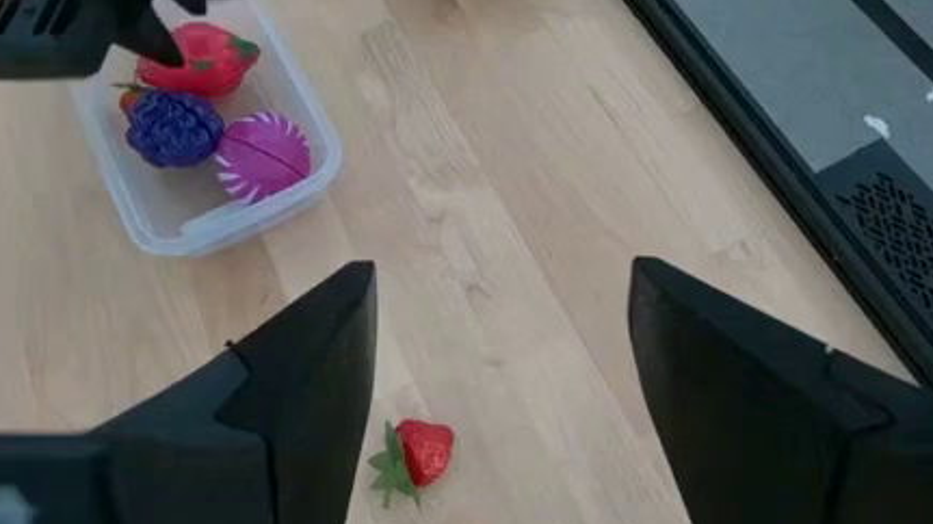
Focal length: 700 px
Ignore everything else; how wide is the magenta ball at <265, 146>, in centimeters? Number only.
5.2

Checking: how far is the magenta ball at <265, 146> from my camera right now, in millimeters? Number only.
394

